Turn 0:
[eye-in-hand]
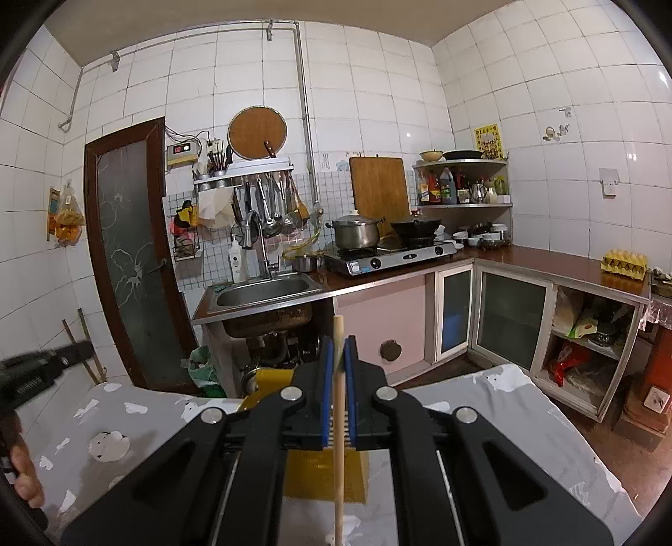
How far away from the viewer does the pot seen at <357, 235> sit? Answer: 1.30 metres
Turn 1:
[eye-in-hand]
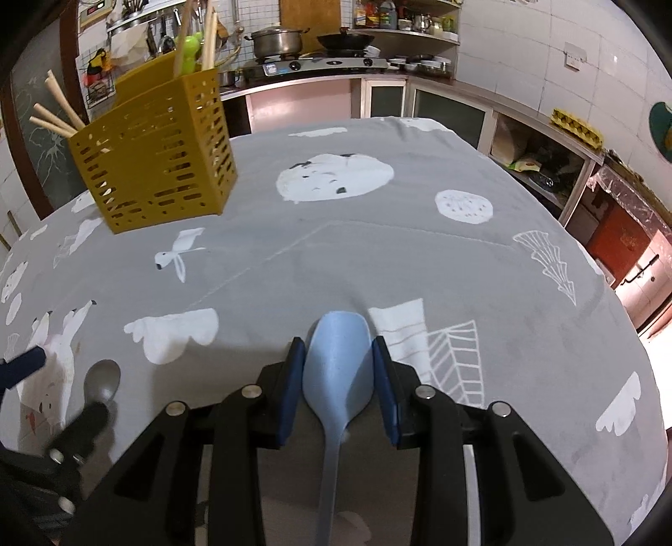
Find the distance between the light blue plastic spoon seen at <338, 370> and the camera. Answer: 0.11 metres
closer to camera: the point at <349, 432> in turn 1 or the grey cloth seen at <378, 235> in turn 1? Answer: the point at <349, 432> in turn 1
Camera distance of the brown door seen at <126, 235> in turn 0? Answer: 1.20 metres
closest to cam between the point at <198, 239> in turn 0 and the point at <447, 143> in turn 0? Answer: the point at <198, 239> in turn 0
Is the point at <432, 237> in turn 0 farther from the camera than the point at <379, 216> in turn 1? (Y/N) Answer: Y
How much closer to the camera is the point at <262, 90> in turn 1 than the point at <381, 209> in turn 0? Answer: 0.92 metres
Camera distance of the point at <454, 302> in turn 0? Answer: 1.40 metres
